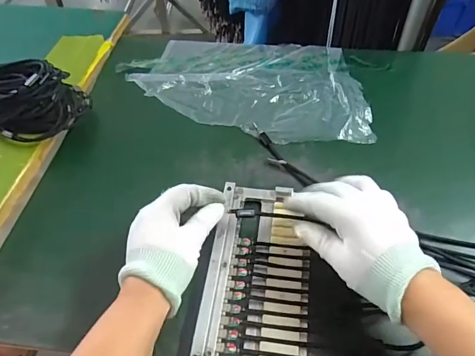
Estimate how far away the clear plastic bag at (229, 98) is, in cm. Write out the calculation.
Edge pixels: (124, 78), (362, 86)
True span ≈ 35.2 cm
Span in the image = √((362 − 124)² + (86 − 78)²) = 238 px
Focal length ≈ 390 px
Depth = focal length × true span / span in the image = 390 × 35.2 / 238 = 57.7 cm
